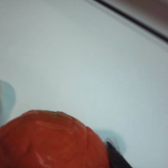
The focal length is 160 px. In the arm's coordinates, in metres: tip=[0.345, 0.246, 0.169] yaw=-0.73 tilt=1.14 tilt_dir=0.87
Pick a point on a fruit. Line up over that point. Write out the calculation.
Fruit: at (41, 140)
Going straight down, the gripper lands at: (49, 145)
Offset right in the picture ~ 0.002 m
Offset up in the picture ~ -0.005 m (as if seen from straight overhead; perspective puts the point's pixel above the landing spot)
Picture right, in the arm's axes = (cos(yaw), sin(yaw)) = (cos(-0.73), sin(-0.73)) = (0.745, -0.667)
Picture up, in the arm's axes = (-sin(yaw), cos(yaw)) = (0.667, 0.745)
Move = offset right * picture right + offset up * picture up = 0.002 * (0.745, -0.667) + (-0.005) * (0.667, 0.745) = (-0.002, -0.005) m
New position = tip + move = (0.345, 0.246) + (-0.002, -0.005) = (0.343, 0.241) m
Distance to move = sqrt((-0.002)**2 + (-0.005)**2) = 0.005 m
Lined up before moving (within 0.02 m)? 0.005 < 0.02, so yes
